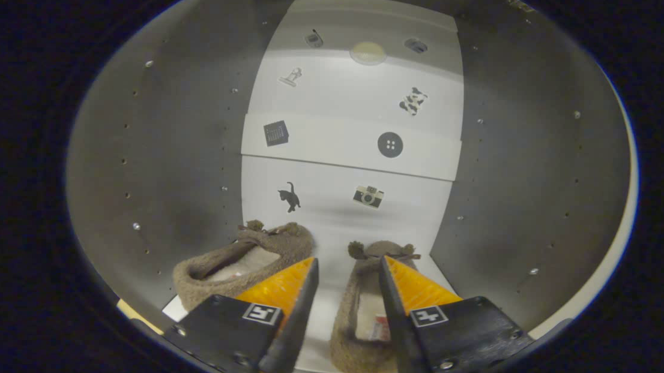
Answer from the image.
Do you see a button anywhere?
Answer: Yep.
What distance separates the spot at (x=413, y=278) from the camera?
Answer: It's roughly 108 millimetres from the lens.
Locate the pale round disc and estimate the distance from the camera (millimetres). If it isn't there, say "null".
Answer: (x=368, y=53), 243 millimetres
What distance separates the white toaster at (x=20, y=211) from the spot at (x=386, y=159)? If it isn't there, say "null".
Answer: null
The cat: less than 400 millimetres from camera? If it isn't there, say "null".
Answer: Yep.
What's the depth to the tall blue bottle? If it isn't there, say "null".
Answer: null
